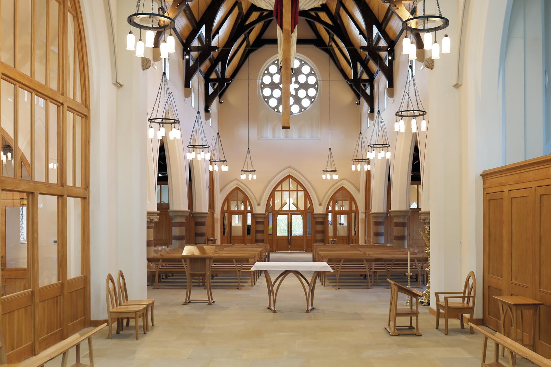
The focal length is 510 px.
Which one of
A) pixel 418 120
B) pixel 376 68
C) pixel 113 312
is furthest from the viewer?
pixel 376 68

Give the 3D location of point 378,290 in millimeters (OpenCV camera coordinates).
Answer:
(2068, 2150, 10229)

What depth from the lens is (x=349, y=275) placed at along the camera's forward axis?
1254 centimetres

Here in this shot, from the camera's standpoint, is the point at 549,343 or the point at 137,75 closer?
the point at 549,343

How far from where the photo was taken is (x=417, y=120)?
12.0 metres

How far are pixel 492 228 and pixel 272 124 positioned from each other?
1476 cm

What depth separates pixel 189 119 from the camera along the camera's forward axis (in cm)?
1607

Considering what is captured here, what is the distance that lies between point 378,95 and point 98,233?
1279cm

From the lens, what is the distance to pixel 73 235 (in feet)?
20.3

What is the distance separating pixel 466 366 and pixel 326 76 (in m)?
16.8

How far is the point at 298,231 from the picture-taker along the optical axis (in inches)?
826

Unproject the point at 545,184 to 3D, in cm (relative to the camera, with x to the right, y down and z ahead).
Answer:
(277, 1, 520)

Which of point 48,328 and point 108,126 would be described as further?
point 108,126

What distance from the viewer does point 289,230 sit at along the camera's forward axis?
21.0 metres

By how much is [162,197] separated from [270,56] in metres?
7.04

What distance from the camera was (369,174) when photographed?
19.7 metres

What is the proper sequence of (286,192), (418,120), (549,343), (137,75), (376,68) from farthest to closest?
(286,192), (376,68), (418,120), (137,75), (549,343)

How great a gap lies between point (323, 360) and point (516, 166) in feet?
10.0

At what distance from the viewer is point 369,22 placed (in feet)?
43.9

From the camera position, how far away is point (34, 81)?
17.2 ft

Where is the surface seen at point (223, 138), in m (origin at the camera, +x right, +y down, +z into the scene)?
(-2.09, -1.82, 20.56)

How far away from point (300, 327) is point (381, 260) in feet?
15.6

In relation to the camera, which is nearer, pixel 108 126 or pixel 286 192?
pixel 108 126
